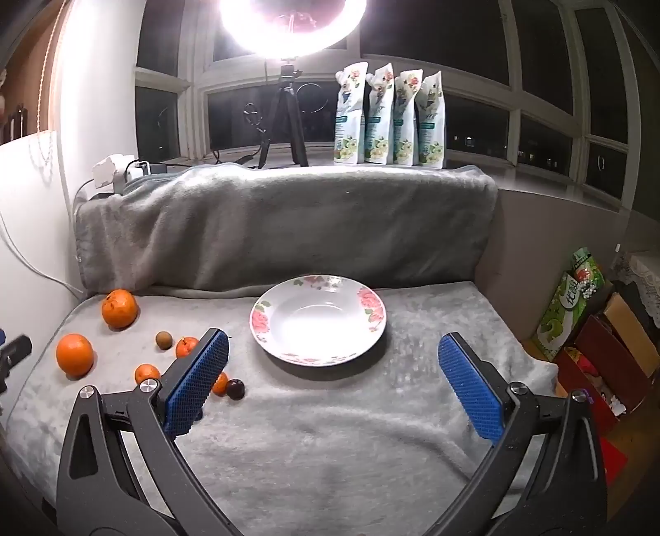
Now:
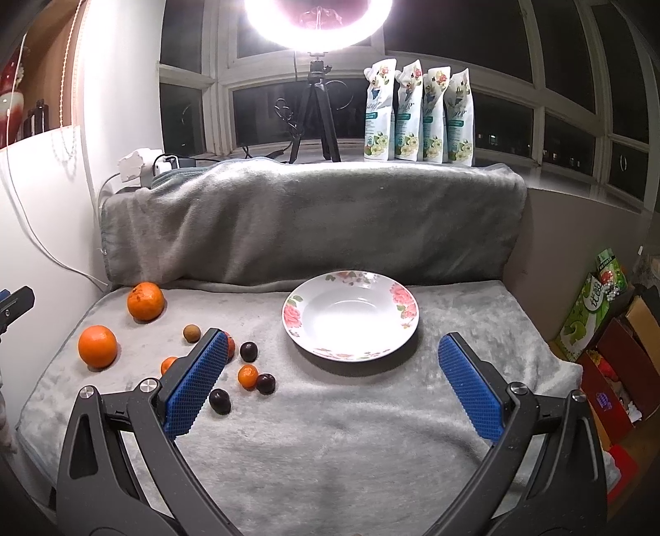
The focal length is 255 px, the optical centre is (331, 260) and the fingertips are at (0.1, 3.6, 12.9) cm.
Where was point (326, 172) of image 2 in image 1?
[292, 177]
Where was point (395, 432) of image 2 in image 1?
[365, 435]
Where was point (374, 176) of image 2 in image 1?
[340, 180]
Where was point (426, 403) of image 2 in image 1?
[395, 406]
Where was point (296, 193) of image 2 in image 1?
[263, 198]
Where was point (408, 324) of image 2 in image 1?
[375, 327]
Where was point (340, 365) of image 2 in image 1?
[308, 370]
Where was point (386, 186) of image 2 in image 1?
[352, 190]
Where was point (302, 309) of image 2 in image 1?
[270, 314]
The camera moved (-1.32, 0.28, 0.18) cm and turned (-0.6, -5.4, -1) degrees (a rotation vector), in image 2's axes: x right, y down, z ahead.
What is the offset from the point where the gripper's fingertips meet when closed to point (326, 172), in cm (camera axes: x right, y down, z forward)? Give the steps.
Same point in image 1: (292, 177)
Lens distortion: small
Without the rotation = (292, 177) rotated by (0.6, 5.4, 1) degrees = (318, 174)
Disparity in x = 318 − 326 = -8 px, too small to triangulate
Depth ≈ 34.5 cm
Right of the camera ≈ -0.7 cm
Down from the camera ≈ -12.5 cm
Offset = (right, down, depth) − fingertips = (-0.7, -12.5, 34.5) − (0.1, 3.6, 12.9) = (-0.8, -16.1, 21.6) cm
Between the fingers? no
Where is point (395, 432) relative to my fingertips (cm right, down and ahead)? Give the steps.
Same point in image 1: (365, 435)
Lens distortion: too large to triangulate
Depth ≈ 19.6 cm
Right of the camera ≈ 6.1 cm
Down from the camera ≈ 16.3 cm
Offset = (right, down, depth) − fingertips = (6.1, 16.3, 19.6) − (0.1, 3.6, 12.9) = (6.0, 12.7, 6.7) cm
Between the fingers? no
